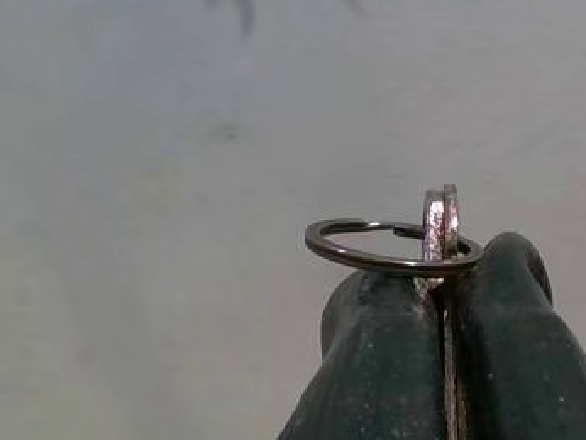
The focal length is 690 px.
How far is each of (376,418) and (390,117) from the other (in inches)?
19.21

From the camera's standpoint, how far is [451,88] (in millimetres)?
513

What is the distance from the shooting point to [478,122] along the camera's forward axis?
1.720ft

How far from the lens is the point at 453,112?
0.522m

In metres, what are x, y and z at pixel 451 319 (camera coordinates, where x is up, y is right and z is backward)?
(-0.012, 0.019, -0.081)

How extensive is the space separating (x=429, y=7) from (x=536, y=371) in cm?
46.1

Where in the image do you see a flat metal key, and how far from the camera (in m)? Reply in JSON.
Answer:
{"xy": [441, 215], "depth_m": 0.100}

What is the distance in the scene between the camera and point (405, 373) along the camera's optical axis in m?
0.065

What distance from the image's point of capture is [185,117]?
1.844ft

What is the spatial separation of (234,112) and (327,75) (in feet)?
0.268

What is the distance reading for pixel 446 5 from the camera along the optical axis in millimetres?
483

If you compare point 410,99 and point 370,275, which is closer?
point 370,275

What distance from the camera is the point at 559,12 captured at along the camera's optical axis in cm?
47.3

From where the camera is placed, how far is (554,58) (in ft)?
1.607

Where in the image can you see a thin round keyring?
(386,249)

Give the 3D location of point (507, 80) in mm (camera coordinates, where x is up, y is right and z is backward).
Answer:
(106, 162, -504)

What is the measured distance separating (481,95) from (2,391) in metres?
0.610

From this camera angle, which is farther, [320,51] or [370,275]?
[320,51]
